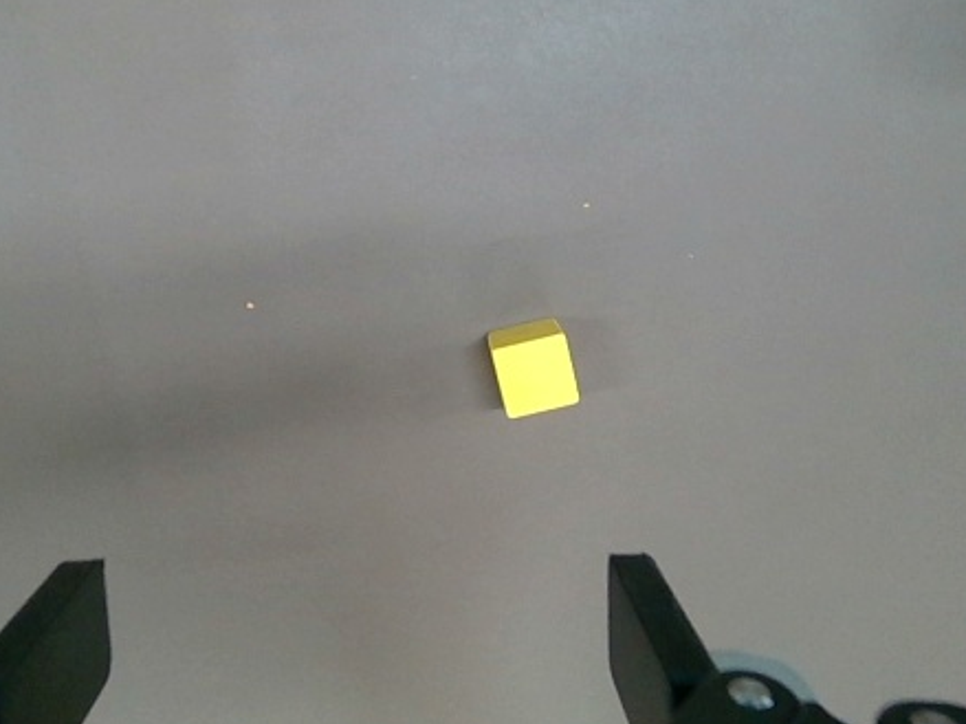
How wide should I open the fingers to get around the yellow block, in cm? 4.7
